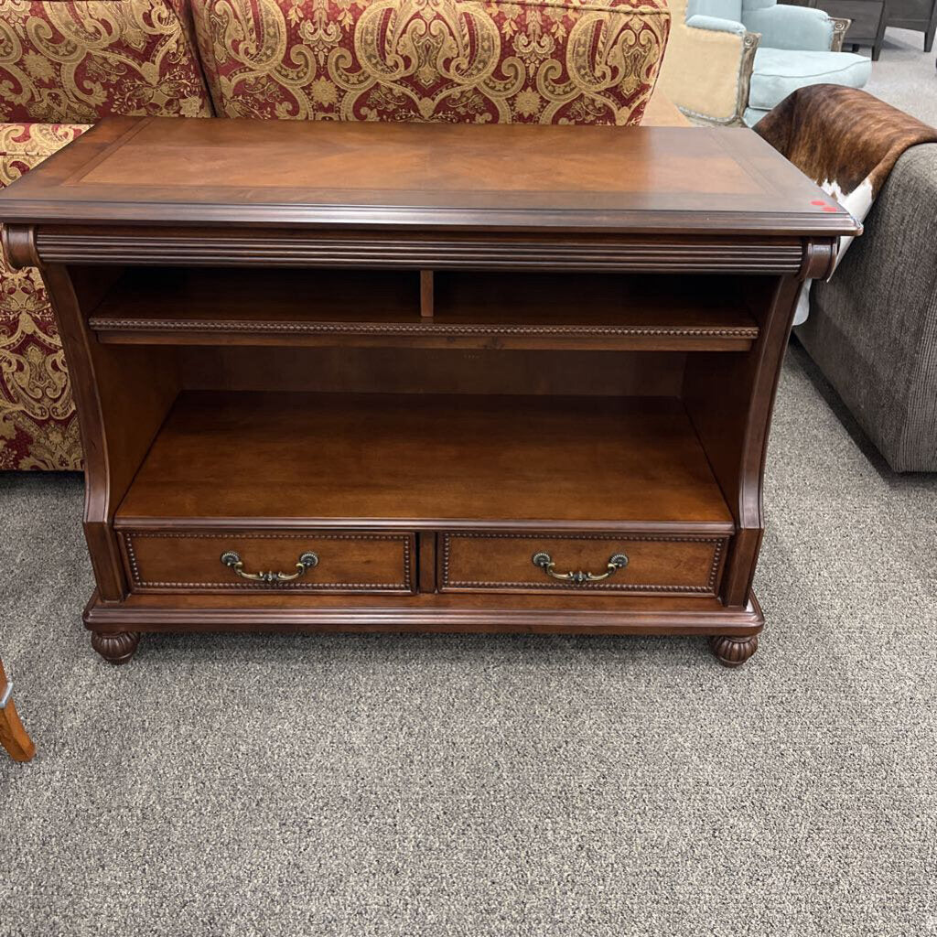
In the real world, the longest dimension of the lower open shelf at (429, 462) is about 0.95 meters.
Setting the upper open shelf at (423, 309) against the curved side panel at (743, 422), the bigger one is the upper open shelf.
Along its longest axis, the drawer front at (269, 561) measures 0.46 meters.
